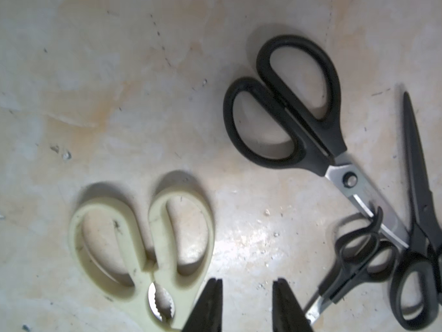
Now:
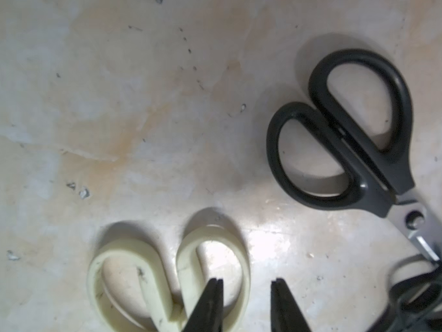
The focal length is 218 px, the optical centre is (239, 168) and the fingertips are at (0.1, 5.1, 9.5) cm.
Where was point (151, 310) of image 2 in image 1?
[125, 260]
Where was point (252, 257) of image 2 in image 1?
[216, 215]
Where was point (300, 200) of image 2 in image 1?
[254, 161]
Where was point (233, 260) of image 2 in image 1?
[200, 218]
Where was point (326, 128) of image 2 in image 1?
[272, 99]
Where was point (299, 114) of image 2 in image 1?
[247, 86]
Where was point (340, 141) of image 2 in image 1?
[284, 110]
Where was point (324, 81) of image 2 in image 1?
[267, 59]
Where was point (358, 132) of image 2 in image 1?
[298, 103]
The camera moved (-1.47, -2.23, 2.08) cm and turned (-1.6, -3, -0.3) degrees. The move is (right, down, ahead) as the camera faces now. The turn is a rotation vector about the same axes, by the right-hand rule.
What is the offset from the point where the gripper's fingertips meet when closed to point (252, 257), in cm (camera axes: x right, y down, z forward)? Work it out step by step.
Match in image 1: (216, 215)
Lens distortion: small
Corrected for the turn = (216, 215) rotated by (1.6, 3, 0.3) degrees = (227, 208)
Parallax in y = 208 - 257 = -49 px
Pixels from centre = 208 - 168 = 40 px
Depth = (focal length × move down - pixels from centre × move ahead) / parallax = (218 × (-2.23) - 40 × 2.08) / (-49) = (-486.14 - 83.2) / (-49) = -569.34 / (-49) = 11.6 cm
Right of the camera ≈ 0.7 cm
Down from the camera ≈ 4.4 cm
From the fingertips = (right, down, depth) - fingertips = (0.7, 4.4, 11.6) - (0.1, 5.1, 9.5) = (0.6, -0.7, 2.1) cm
Between the fingers? no
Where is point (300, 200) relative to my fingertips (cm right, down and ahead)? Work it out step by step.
Match in image 1: (254, 161)
Lens distortion: small
Corrected for the turn = (254, 161) rotated by (1.6, 3, 0.3) degrees = (266, 155)
Parallax in y = 155 - 200 = -45 px
Pixels from centre = 155 - 168 = -13 px
Depth = (focal length × move down - pixels from centre × move ahead) / parallax = (218 × (-2.23) - (-13) × 2.08) / (-45) = (-486.14 - (-27.04)) / (-45) = -459.1 / (-45) = 10.2 cm
Right of the camera = (x - centre x) × depth / focal length = (300 - 239) × 10.2 / 218 = 2.9 cm
Down from the camera = (y - centre y) × depth / focal length = (200 - 168) × 10.2 / 218 = 1.5 cm
From the fingertips = (right, down, depth) - fingertips = (2.9, 1.5, 10.2) - (0.1, 5.1, 9.5) = (2.8, -3.6, 0.7) cm
Between the fingers? no
